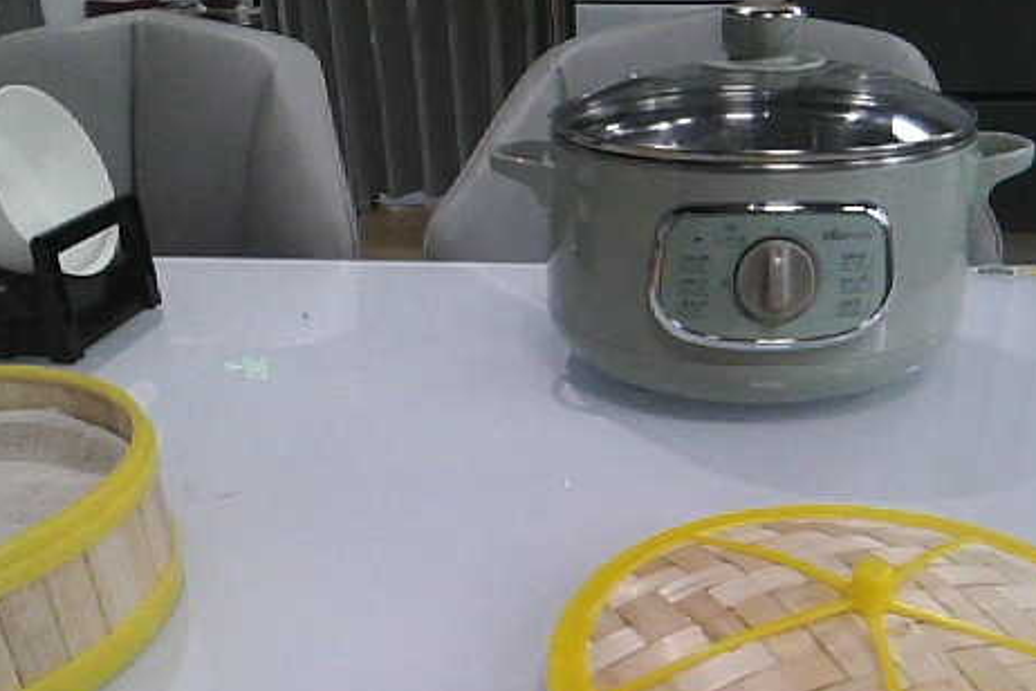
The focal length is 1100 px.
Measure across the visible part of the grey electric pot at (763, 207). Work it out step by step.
Physical size ≈ 20.6 cm
Edges: (639, 385), (824, 62)
Size in the image = √((824 − 639)² + (385 − 62)²) = 372 px
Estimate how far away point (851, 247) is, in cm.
54.2
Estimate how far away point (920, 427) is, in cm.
59.4
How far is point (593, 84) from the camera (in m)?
0.971
